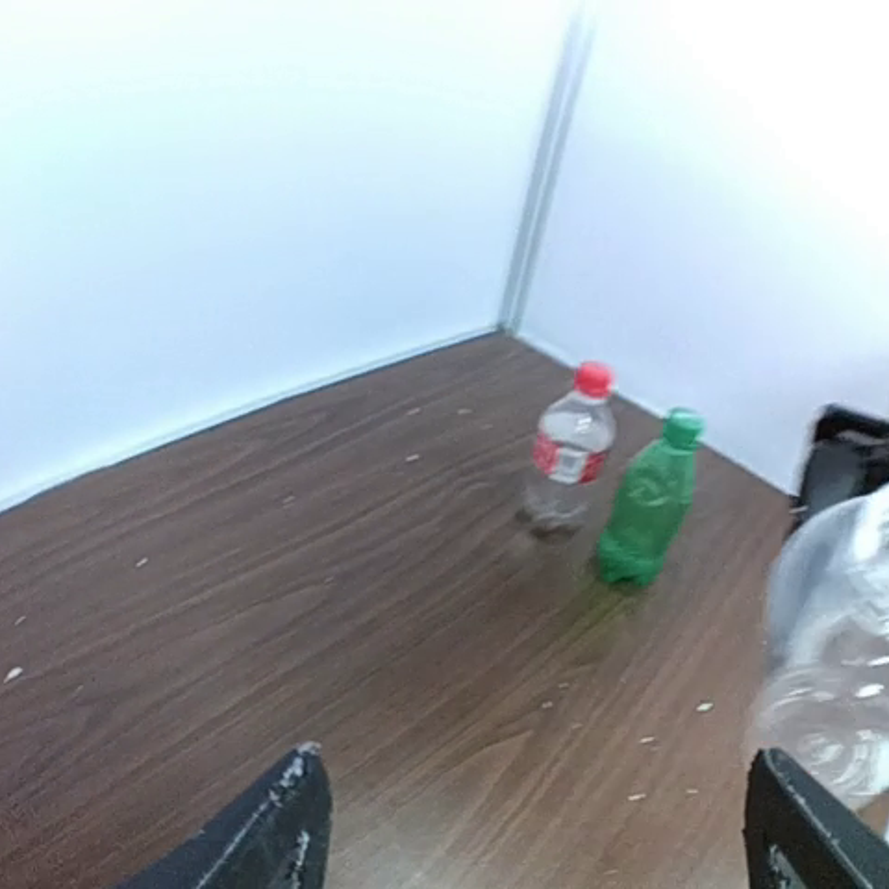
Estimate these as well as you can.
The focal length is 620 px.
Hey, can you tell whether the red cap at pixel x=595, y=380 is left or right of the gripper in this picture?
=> right
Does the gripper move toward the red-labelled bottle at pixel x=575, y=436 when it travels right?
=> yes
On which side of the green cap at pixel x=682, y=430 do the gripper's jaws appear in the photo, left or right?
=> left
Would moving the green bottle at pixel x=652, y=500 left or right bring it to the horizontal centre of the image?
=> left
